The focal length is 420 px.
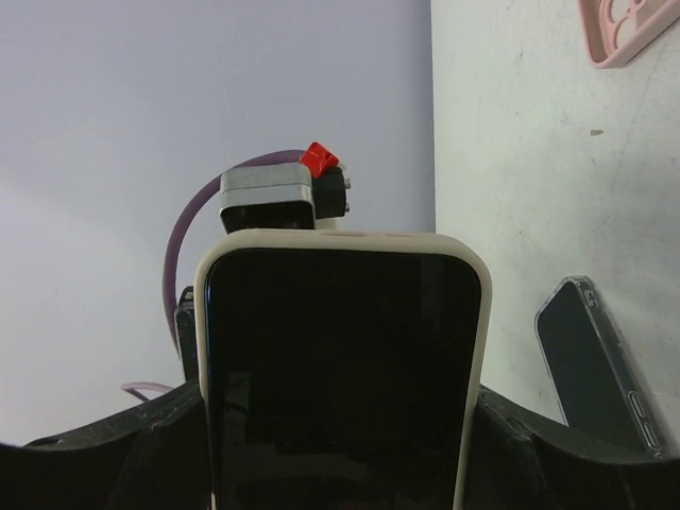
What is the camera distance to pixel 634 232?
0.690ft

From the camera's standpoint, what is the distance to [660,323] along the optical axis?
0.20 meters

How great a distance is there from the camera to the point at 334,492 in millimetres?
105

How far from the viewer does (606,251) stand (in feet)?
0.77

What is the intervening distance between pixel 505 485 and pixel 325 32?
698 millimetres

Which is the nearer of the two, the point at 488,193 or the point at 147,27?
the point at 488,193

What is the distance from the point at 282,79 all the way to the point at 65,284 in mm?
491

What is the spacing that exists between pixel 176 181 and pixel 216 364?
637 millimetres

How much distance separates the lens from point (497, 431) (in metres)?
0.09

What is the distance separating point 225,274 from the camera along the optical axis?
0.307 ft

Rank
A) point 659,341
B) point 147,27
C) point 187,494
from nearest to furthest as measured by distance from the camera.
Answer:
point 187,494 → point 659,341 → point 147,27

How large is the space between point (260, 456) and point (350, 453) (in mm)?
22

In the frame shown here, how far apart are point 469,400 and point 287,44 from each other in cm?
67.4

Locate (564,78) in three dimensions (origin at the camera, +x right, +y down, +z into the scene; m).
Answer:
(0.144, -0.111, 0.262)

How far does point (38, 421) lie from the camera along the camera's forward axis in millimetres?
726

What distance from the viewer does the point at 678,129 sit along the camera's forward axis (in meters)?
0.18

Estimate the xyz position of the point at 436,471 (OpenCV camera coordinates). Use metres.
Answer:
(0.025, 0.055, 0.105)

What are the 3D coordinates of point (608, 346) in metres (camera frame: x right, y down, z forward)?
(0.154, 0.053, 0.236)

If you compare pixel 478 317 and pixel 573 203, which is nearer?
pixel 478 317

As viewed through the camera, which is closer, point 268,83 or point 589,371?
point 589,371

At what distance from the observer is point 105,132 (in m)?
0.66

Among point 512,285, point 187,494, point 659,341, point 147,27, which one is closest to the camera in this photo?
point 187,494

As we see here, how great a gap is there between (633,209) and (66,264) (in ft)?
2.51
